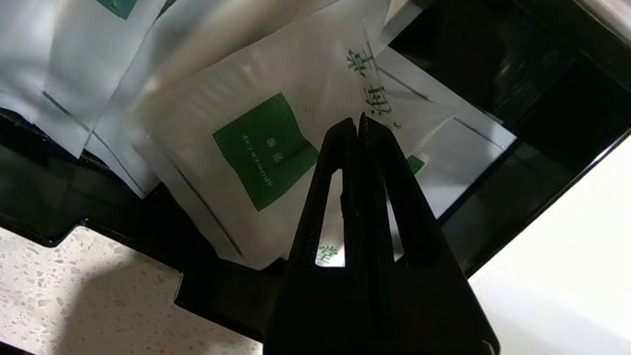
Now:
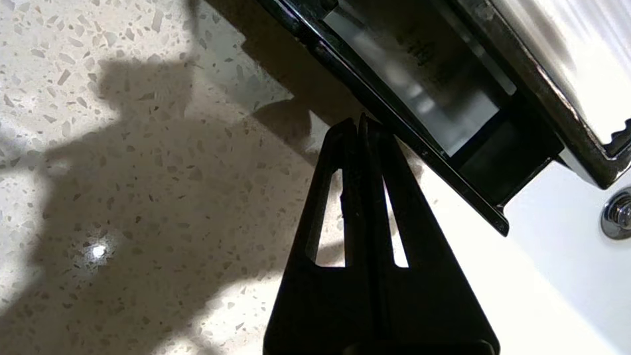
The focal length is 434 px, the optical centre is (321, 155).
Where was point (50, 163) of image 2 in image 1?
hidden
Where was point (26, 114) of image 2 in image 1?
hidden
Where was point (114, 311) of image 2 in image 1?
hidden
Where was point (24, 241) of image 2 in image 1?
hidden
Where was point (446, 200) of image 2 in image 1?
hidden
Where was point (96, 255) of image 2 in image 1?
hidden
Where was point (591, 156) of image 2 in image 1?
out of view
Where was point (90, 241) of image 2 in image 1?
hidden
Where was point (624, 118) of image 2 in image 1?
out of view
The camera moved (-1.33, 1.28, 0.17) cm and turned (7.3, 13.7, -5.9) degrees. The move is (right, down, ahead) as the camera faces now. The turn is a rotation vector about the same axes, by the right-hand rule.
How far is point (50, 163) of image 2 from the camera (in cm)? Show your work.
Same point in image 1: hidden, so can't triangulate
Depth by eye ≈ 16.1 cm
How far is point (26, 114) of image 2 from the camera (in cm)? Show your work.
Same point in image 1: hidden, so can't triangulate
Depth by eye ≈ 15.3 cm
